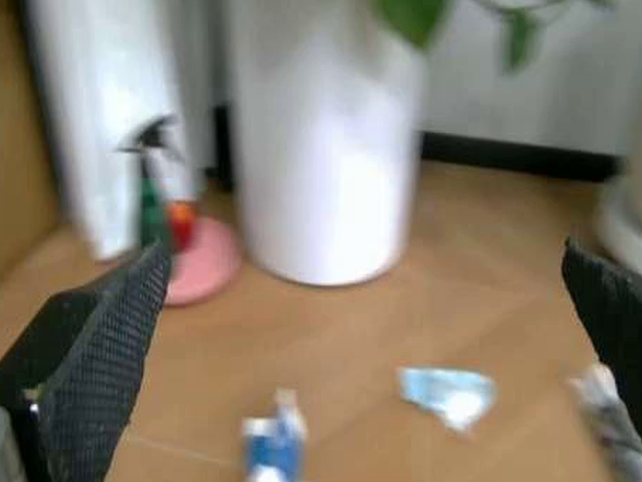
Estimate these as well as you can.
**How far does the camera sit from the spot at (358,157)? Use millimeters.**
About 763 millimeters from the camera.

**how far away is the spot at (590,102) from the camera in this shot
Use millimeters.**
Approximately 1142 millimeters.

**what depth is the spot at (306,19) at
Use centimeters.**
Depth: 66.6 centimeters.

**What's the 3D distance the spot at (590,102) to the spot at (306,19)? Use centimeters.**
Around 84.6 centimeters, point to point.

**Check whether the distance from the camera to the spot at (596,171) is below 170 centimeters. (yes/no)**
yes

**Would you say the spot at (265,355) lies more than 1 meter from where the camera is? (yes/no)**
no

